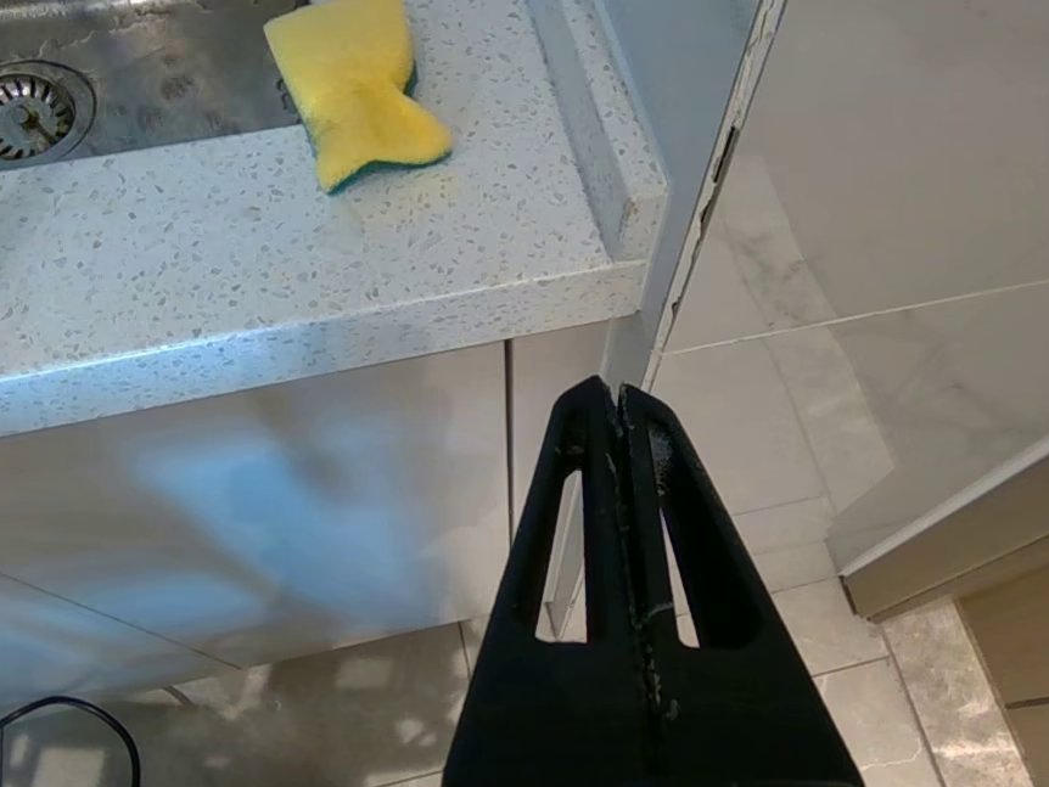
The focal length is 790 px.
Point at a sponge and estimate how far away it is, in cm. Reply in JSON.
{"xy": [337, 40], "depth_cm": 34.5}
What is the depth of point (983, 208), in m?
0.318
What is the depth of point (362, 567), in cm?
69.3
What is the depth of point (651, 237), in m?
0.314
